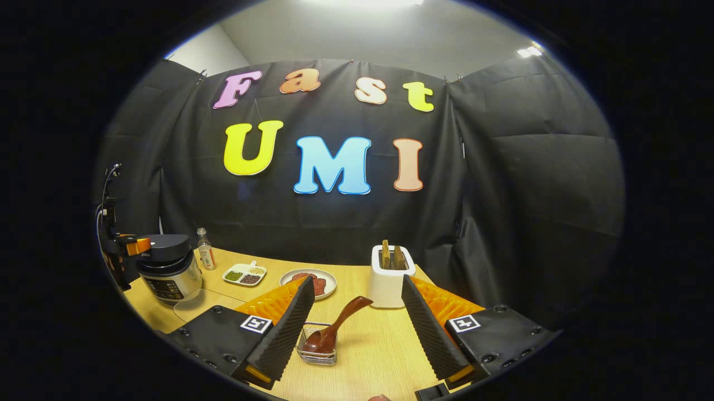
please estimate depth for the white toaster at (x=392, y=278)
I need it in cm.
roughly 40.9 cm
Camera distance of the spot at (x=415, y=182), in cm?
roughly 85.4 cm
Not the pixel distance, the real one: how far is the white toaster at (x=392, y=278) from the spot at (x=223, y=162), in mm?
roughly 944 mm
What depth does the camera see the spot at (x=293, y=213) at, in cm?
roughly 79.6 cm
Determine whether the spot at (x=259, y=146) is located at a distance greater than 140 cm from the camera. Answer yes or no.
no
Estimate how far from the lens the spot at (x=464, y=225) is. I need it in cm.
roughly 81.3 cm
